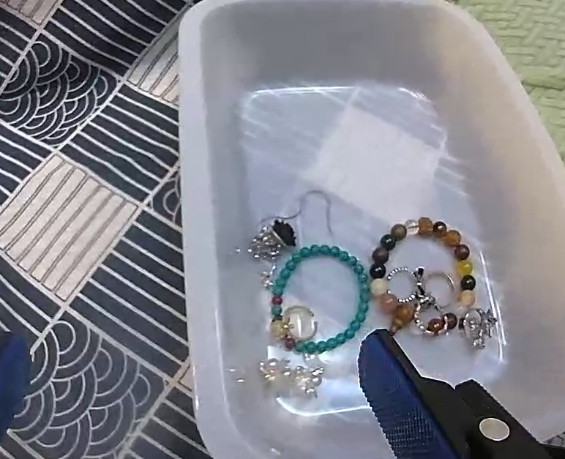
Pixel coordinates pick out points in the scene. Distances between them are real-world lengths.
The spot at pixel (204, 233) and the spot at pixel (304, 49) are 17.6 centimeters apart.
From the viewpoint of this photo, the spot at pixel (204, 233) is 18.6 centimeters away.
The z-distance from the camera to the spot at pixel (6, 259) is 22.6 centimeters.
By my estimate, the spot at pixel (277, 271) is 25.2 centimeters from the camera.
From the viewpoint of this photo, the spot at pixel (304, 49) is 29.7 centimeters away.
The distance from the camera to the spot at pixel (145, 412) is 20.4 centimeters.
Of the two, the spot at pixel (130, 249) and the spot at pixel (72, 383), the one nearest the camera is the spot at pixel (72, 383).
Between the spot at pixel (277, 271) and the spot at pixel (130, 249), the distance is 8.4 centimeters.
